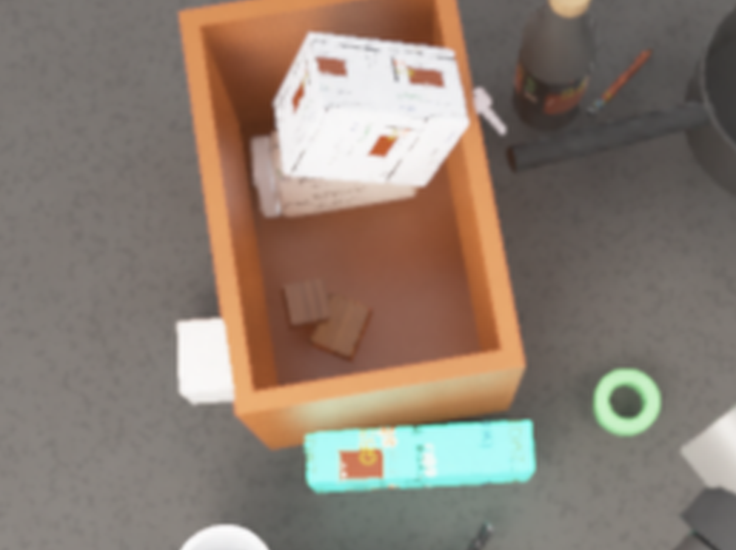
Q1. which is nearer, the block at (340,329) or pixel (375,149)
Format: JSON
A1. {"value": "pixel (375,149)"}

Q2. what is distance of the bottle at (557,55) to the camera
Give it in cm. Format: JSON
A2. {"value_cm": 109}

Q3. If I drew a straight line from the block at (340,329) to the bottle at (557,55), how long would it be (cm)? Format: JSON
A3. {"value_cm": 29}

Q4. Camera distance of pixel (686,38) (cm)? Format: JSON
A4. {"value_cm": 125}

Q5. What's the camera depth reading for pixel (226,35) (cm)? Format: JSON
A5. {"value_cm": 106}

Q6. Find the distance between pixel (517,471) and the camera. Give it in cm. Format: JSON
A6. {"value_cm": 109}

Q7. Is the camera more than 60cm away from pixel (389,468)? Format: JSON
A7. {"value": true}

